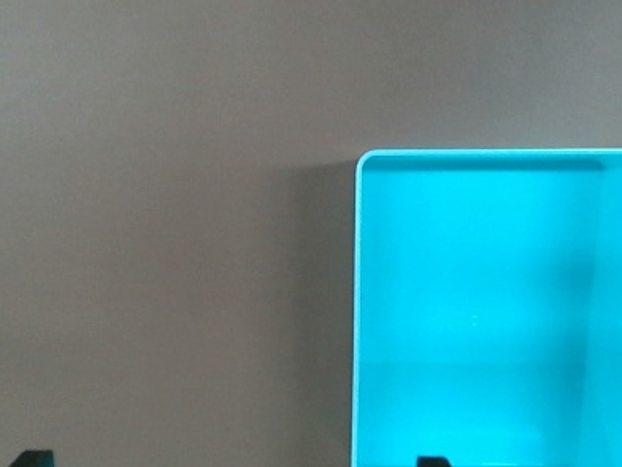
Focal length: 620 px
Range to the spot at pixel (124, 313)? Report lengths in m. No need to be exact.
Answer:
0.57 m
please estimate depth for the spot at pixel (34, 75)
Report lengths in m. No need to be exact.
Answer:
0.54 m
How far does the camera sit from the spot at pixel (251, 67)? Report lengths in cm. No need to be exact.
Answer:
54 cm
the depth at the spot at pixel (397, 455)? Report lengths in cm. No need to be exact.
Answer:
60 cm
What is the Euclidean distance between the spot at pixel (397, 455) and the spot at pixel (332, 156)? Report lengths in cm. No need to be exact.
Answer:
30 cm
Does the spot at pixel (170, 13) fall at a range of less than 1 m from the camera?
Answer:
yes
